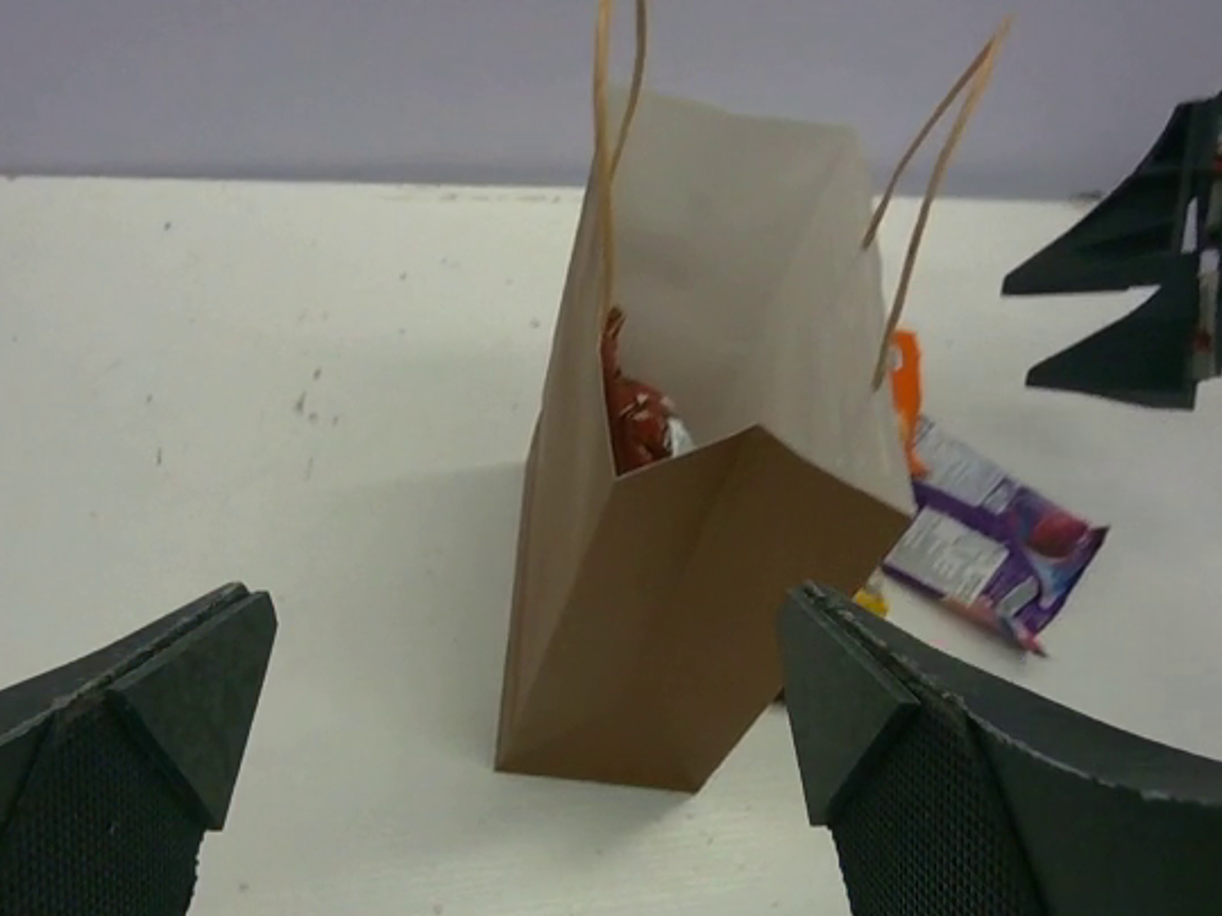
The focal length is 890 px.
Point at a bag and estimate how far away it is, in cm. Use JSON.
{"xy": [726, 227], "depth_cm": 41.5}
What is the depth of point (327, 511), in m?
0.540
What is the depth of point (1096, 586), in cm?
60.8
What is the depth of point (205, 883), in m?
0.416
